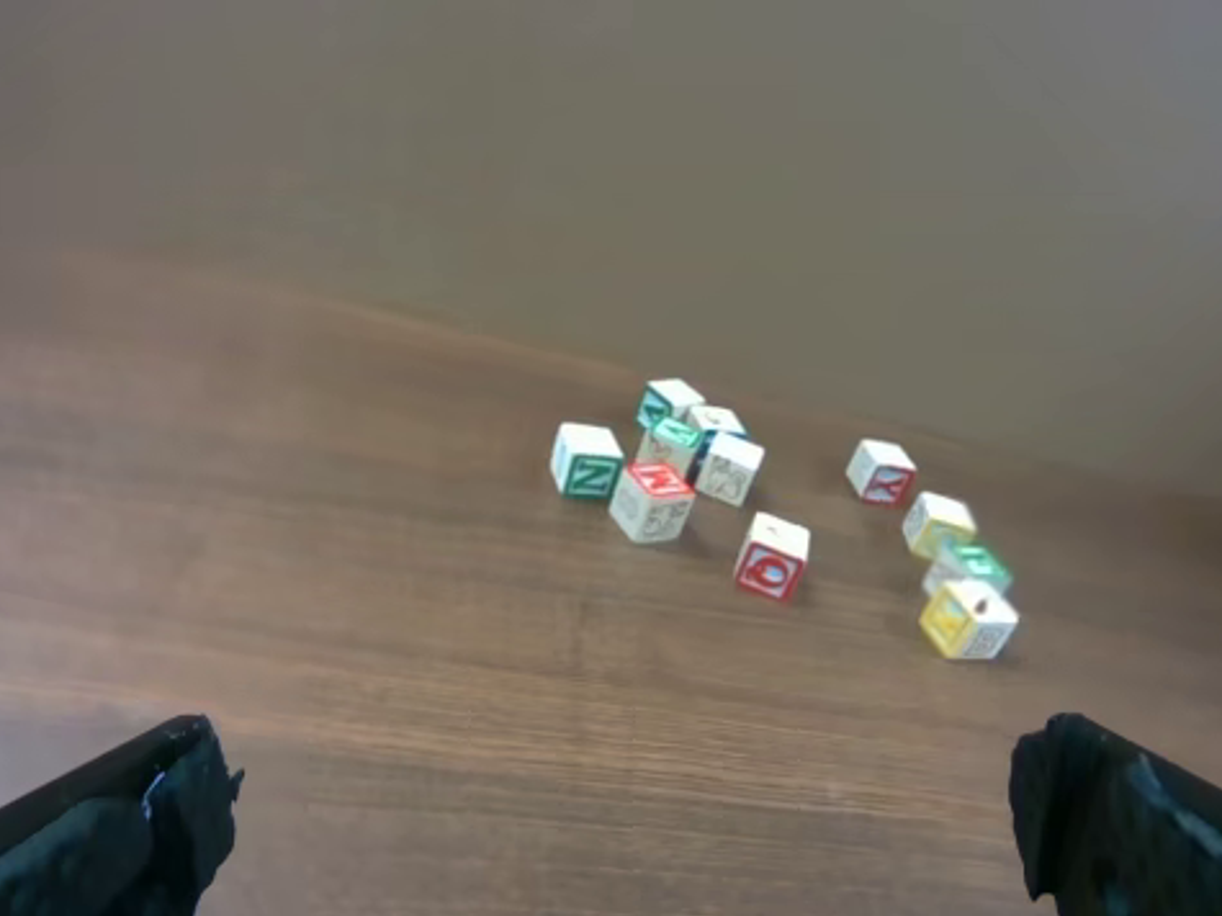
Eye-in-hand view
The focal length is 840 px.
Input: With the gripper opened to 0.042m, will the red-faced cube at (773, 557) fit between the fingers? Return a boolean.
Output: true
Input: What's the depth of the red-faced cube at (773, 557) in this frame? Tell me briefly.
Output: About 0.418m.
